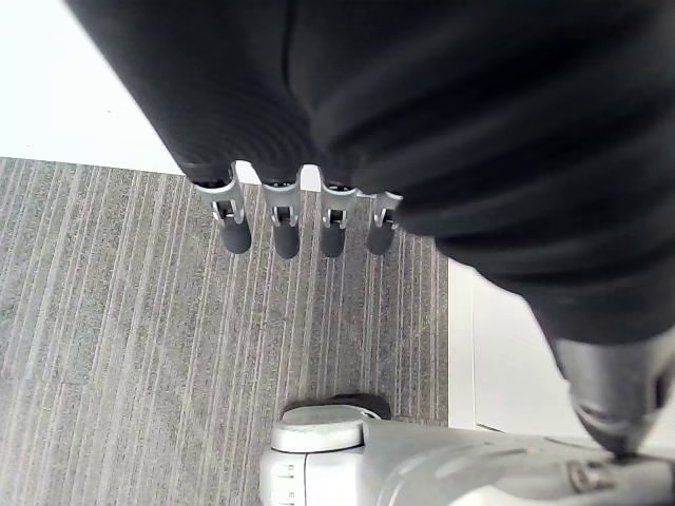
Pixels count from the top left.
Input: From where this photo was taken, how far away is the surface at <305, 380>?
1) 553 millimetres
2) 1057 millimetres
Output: 1)
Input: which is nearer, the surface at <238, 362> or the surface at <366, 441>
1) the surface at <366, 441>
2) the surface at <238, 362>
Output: 1)
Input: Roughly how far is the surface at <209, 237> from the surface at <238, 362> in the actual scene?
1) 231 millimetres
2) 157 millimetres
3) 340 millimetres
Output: 1)
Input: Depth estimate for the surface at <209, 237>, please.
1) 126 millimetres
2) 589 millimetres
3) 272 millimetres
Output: 2)
